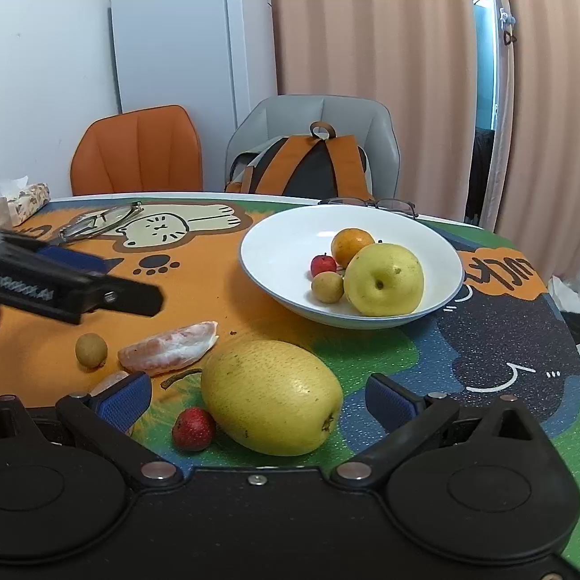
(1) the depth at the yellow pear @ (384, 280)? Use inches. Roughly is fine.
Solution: Looks like 8 inches.
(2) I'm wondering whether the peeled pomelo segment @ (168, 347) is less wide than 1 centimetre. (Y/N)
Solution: N.
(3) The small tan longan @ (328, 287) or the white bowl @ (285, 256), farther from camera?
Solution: That's the white bowl.
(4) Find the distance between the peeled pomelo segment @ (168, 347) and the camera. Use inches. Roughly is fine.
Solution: The camera is 9 inches from the peeled pomelo segment @ (168, 347).
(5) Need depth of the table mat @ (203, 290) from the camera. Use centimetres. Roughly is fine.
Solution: 31 centimetres from the camera.
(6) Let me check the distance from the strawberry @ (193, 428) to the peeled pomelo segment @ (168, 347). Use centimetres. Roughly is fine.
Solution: ~7 centimetres
